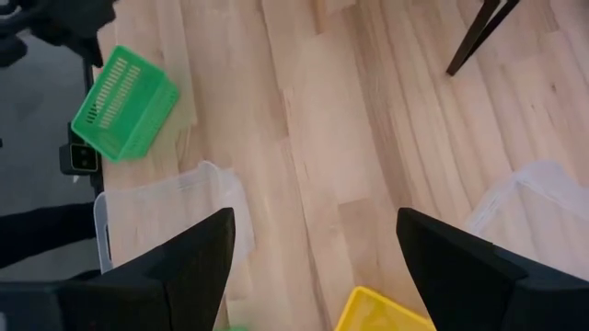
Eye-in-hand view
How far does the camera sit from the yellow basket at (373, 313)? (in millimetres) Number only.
367
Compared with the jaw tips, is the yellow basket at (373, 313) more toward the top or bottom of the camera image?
bottom
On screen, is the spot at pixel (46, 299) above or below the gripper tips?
below
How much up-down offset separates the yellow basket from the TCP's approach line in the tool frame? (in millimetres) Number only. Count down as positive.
243
